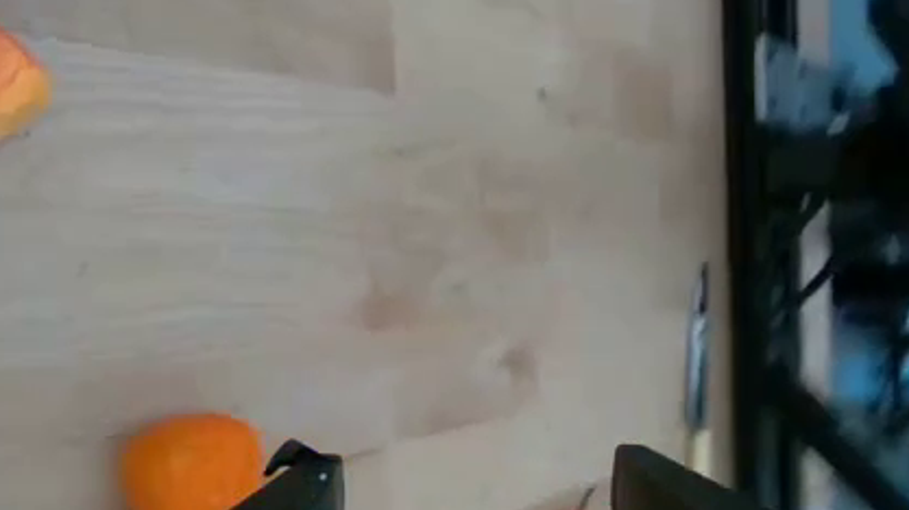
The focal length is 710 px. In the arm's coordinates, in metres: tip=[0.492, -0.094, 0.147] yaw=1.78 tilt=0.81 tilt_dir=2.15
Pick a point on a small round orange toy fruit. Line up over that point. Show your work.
Small round orange toy fruit: pixel (192, 474)
Spot straight below the gripper: (108, 382)
Gap right in the image ≈ 0.011 m
Gap up in the image ≈ -0.025 m
Image right, in the arm's axes = (cos(yaw), sin(yaw)) = (cos(1.78), sin(1.78)) = (-0.208, 0.978)
Image up, in the arm's axes = (-sin(yaw), cos(yaw)) = (-0.978, -0.208)
Move = gap right × image right + gap up × image up = 0.011 × (-0.208, 0.978) + (-0.025) × (-0.978, -0.208) = (0.022, 0.016) m
New position = tip + move = (0.492, -0.094) + (0.022, 0.016) = (0.514, -0.078) m
Length of the move = √(0.022² + 0.016²) = 0.027 m
Lined up before the move (within 0.02 m)? 0.027 ≥ 0.02, so no
